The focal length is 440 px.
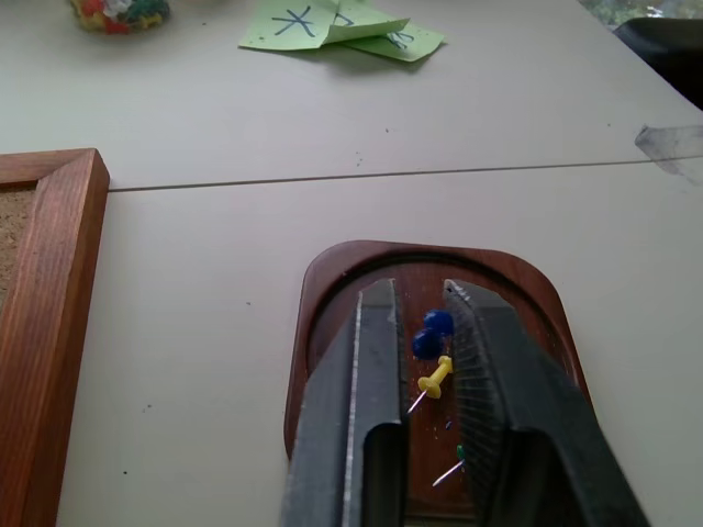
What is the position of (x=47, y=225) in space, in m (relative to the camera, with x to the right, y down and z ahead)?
(-0.116, -0.014, 0.165)

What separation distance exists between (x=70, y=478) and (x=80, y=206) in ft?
0.33

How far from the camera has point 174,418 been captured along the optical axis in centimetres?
14.1

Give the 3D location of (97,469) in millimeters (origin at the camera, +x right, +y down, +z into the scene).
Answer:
(-76, 63, 130)

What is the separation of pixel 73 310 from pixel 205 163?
0.10m

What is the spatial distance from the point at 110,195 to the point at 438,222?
5.96 inches

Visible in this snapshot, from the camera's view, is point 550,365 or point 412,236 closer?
point 550,365

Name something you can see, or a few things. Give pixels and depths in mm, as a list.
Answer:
- tray (328, 287): 164 mm

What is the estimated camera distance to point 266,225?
0.636 ft

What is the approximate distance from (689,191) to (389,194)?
174 millimetres

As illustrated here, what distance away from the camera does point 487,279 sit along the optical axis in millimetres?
175

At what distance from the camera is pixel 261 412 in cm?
14.6

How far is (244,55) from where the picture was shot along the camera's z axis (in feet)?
0.93

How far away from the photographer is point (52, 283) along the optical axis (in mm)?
151

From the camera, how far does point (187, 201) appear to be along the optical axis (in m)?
0.20

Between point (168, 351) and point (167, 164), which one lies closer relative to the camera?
point (168, 351)

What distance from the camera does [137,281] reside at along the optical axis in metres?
0.17

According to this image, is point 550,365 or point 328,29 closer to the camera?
point 550,365
